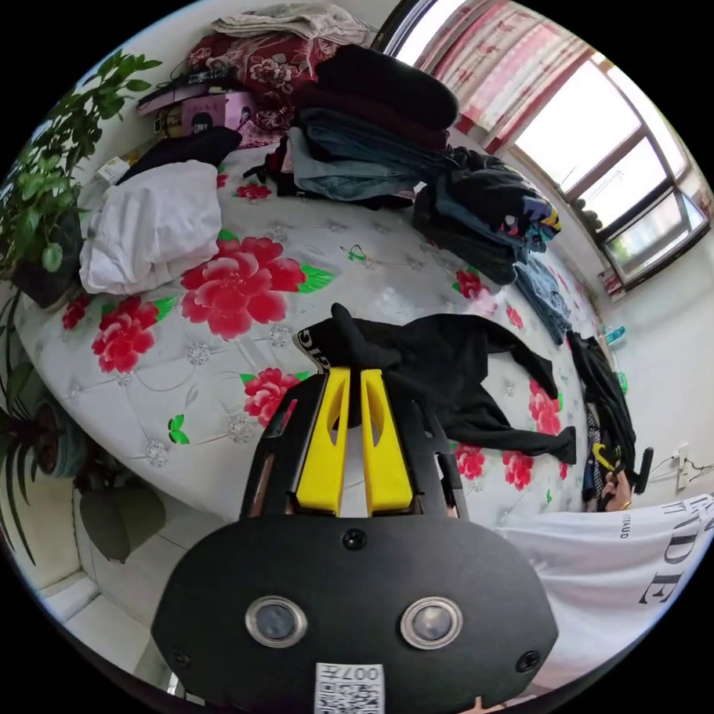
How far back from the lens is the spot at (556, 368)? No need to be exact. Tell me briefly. It's about 65 cm away.
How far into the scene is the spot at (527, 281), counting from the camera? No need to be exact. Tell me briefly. About 70 cm from the camera.
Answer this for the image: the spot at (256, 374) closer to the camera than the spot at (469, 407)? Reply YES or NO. YES
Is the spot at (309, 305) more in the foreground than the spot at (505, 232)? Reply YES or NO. YES
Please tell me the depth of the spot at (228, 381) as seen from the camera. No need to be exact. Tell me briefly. Its depth is about 29 cm.
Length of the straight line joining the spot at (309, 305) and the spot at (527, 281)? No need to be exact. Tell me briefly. Roughly 86 cm in a straight line.
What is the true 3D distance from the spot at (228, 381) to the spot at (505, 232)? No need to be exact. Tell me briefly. Roughly 75 cm in a straight line.
